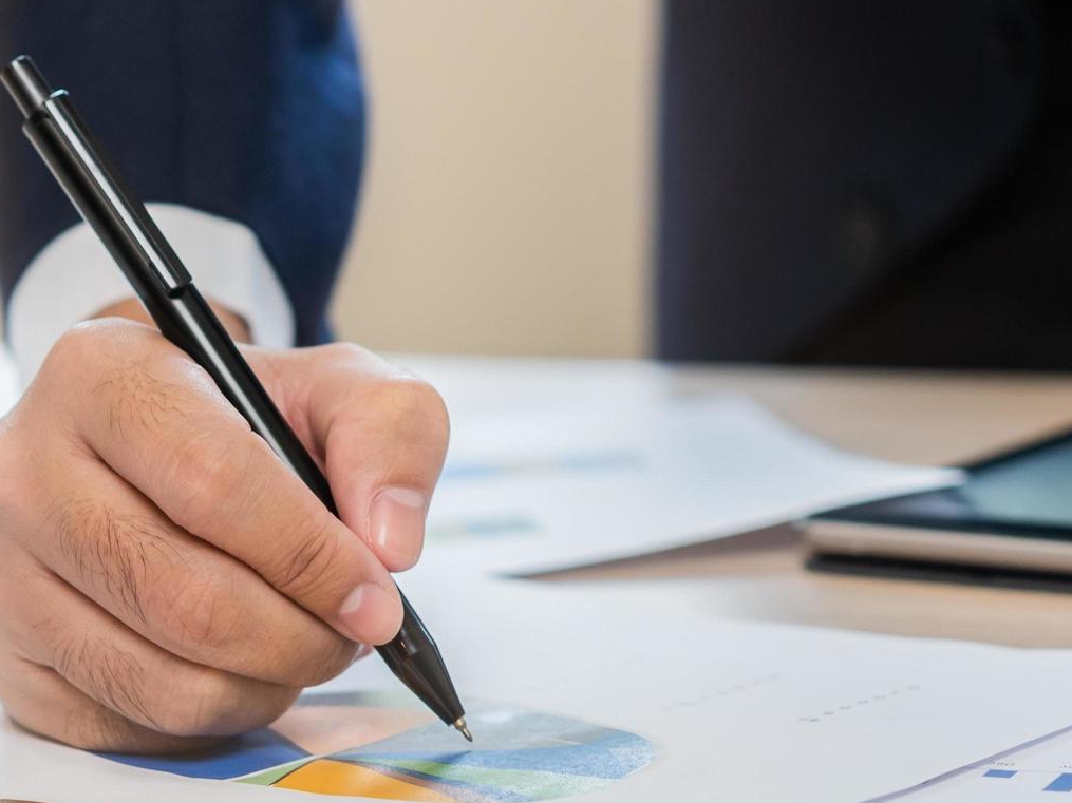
1. Figure out whether the point at [358, 399] or the white shirt cuff at [100, 283] is nearer the camera.
point at [358, 399]
2. I need to know: is the black ballpoint pen at [199, 335] over 19 cm from the camera? (yes/no)
yes
3. Distance of the white shirt cuff at [100, 283] relative to the black ballpoint pen at [199, 335] in centimeters? Number only.
17.2
4. I want to know how far the point at [79, 559] is from the camera. Give it in centimeters. Number only.
42.3
5. How far off is the point at [54, 720] from whoever took this picture in centimeters? Number only.
42.8
6. what depth is the point at [124, 634] at
Give it in centimeters. Number only.
42.3
7. what is distance between the point at [124, 634] and the point at [54, 720]
Give it in centimeters. Number only.
2.1
